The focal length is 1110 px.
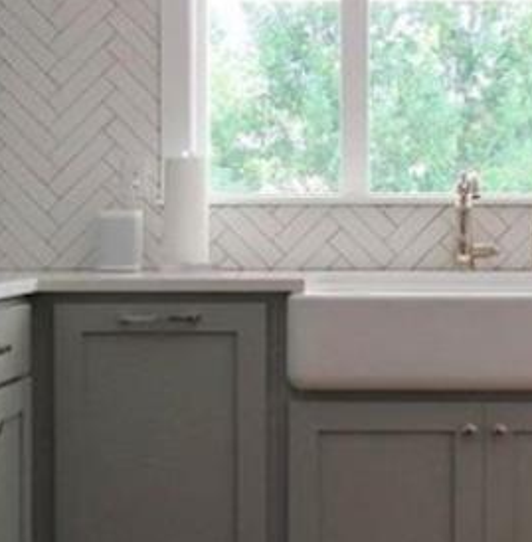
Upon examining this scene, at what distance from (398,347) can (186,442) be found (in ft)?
1.77

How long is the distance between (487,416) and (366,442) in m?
0.28

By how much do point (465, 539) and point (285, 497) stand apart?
1.38 ft

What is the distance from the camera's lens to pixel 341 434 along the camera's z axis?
257 cm

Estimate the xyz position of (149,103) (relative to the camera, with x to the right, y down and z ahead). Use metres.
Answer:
(-0.32, -0.46, 3.12)

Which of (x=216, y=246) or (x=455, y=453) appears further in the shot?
(x=216, y=246)

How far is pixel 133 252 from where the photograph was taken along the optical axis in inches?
119

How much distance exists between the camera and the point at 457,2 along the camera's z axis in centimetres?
312

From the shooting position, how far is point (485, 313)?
2.43m

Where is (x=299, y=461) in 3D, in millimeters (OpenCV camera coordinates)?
(80, 433, 2580)

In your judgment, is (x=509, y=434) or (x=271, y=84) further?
(x=271, y=84)

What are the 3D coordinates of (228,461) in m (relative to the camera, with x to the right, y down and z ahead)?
(-0.08, 0.43, 2.61)

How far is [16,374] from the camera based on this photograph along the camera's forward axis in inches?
99.8

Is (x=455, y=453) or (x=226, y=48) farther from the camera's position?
(x=226, y=48)

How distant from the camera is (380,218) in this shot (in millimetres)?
3084

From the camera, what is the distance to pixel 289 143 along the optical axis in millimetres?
3184

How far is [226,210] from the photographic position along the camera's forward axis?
3122mm

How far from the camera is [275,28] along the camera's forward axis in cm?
317

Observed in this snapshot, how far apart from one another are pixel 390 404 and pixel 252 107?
106cm

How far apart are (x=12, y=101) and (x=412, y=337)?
138 cm

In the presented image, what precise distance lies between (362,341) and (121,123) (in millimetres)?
1063
